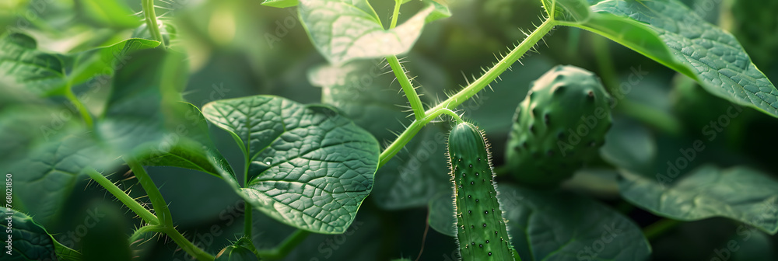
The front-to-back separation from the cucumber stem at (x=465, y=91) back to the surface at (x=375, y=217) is 95 millimetres.
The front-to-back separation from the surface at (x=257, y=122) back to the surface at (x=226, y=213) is 81 millimetres.
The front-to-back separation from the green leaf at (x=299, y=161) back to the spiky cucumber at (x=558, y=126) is 45 millimetres.
